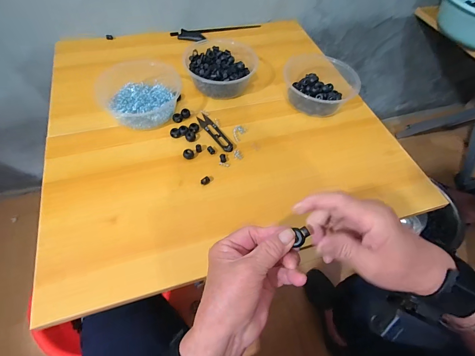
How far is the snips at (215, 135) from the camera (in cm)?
47.9
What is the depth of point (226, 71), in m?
0.511
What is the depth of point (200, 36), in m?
0.649
